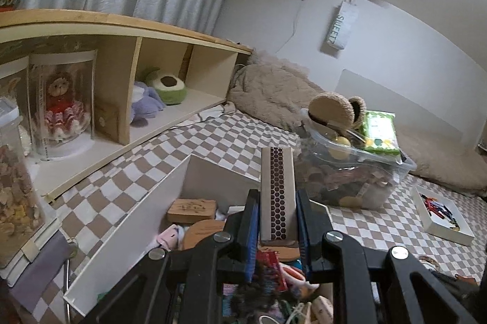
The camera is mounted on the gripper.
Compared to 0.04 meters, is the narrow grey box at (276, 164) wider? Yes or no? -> no
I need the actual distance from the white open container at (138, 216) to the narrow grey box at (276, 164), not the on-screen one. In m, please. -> 0.188 meters
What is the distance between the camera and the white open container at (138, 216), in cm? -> 19.8 centimeters
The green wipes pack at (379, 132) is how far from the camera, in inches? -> 22.1 inches
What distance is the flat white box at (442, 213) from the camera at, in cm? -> 71.2 centimeters
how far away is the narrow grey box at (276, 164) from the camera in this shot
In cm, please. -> 12.5 centimeters
